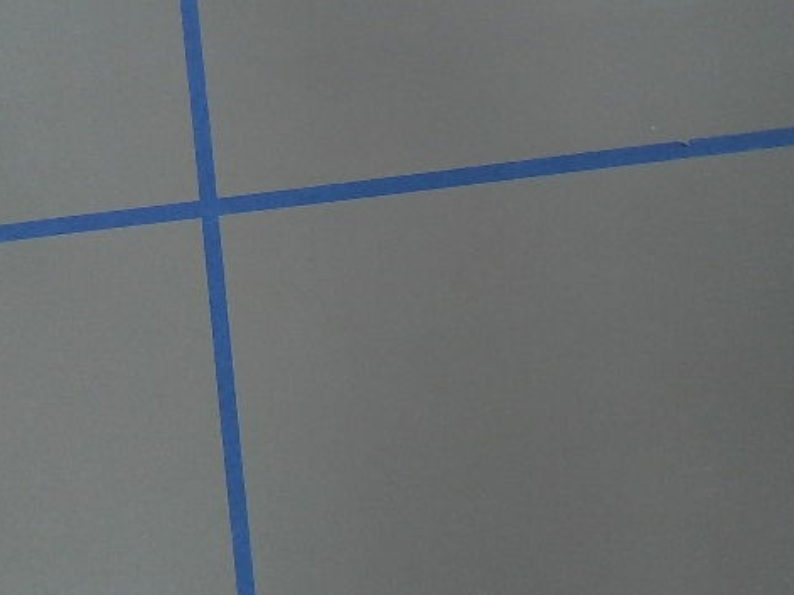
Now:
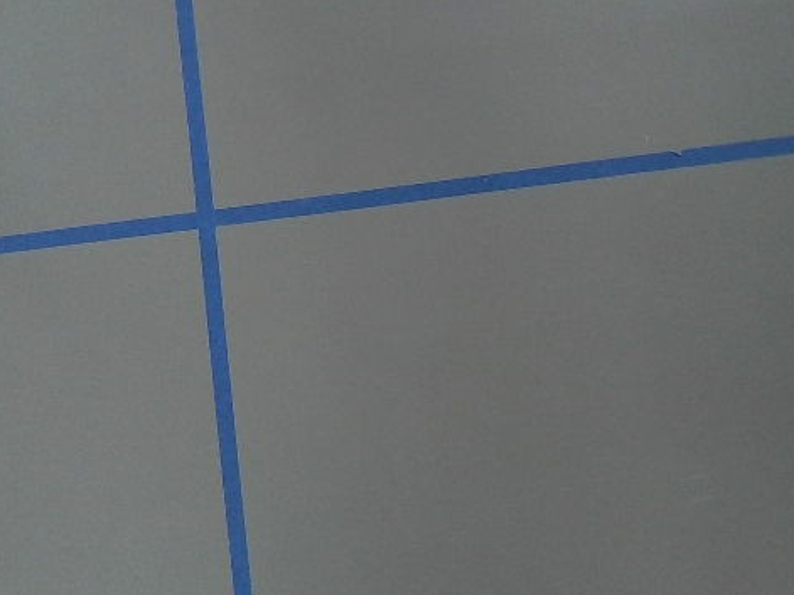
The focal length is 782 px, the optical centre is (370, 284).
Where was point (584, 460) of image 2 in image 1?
[588, 452]
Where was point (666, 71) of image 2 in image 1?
[674, 60]
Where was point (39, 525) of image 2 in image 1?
[41, 514]
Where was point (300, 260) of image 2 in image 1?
[304, 249]
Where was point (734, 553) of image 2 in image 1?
[739, 546]
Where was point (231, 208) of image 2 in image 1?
[235, 196]
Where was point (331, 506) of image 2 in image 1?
[334, 497]
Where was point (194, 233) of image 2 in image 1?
[197, 222]
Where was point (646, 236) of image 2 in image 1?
[653, 227]
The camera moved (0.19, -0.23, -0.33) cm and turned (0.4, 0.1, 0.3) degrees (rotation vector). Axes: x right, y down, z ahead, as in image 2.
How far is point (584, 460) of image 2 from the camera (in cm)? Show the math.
Match in image 1: (588, 452)
Lens distortion: small
Corrected for the turn = (588, 452) rotated by (-0.4, -0.1, -0.3) degrees = (588, 456)
Disparity in x = 588 - 584 = 4 px, too small to triangulate
Depth by eye ≈ 42.3 cm
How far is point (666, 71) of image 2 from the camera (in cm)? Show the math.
Match in image 1: (674, 60)
Lens distortion: small
Corrected for the turn = (674, 60) rotated by (-0.4, -0.1, -0.3) degrees = (671, 64)
Disparity in y = 64 - 71 = -7 px, too small to triangulate
Depth by eye ≈ 43.3 cm
